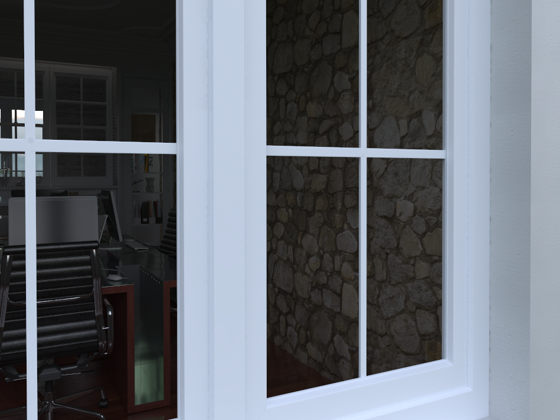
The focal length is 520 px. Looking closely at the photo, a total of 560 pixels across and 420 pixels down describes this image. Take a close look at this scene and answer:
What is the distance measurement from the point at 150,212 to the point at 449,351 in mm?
5705

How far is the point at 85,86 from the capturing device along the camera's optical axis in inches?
257

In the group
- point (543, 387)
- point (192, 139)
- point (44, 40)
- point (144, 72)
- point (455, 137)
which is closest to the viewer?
point (192, 139)

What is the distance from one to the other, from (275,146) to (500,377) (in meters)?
0.88

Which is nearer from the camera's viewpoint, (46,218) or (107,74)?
(46,218)

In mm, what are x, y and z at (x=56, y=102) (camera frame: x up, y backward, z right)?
(1322, -6376, -2744)

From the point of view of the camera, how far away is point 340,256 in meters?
3.32

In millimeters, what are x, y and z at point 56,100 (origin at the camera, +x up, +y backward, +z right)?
(1343, -6371, -2735)

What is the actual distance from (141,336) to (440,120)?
7.91 ft

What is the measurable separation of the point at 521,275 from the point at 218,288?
80 cm

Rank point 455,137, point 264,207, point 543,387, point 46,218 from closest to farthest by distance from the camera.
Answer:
point 264,207
point 455,137
point 543,387
point 46,218

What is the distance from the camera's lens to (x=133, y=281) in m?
3.59

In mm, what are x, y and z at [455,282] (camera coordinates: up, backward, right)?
(-194, -1406, 470)

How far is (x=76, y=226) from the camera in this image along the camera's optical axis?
10.4ft

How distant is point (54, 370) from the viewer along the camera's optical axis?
2751 mm

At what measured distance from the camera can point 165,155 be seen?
6.66 metres

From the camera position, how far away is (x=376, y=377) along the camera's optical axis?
132 centimetres

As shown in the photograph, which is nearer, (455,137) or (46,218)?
(455,137)

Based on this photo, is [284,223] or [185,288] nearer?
[185,288]

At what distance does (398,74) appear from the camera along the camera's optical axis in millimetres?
2759

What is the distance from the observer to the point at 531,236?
67.6 inches

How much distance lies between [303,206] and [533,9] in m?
2.26

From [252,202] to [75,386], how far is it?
2837mm
